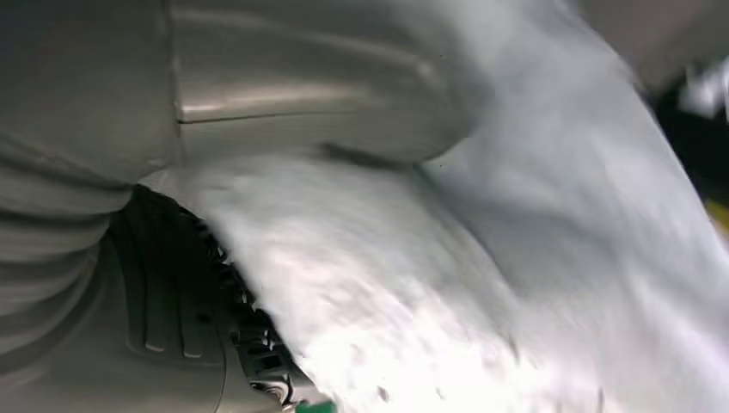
How far is the spot at pixel (709, 77) from where the picture was taken, in cm?
Answer:
34.5 cm
Please give distance of the spot at pixel (709, 77) from the spot at pixel (665, 79). Report lengths in cm.
Answer:
6.2 cm
Camera-to-spot at pixel (702, 27) range, in cm?
Answer:
30.3 cm
Find the depth of the spot at pixel (665, 79). Report lengths in cm.
Answer:
32.4 cm
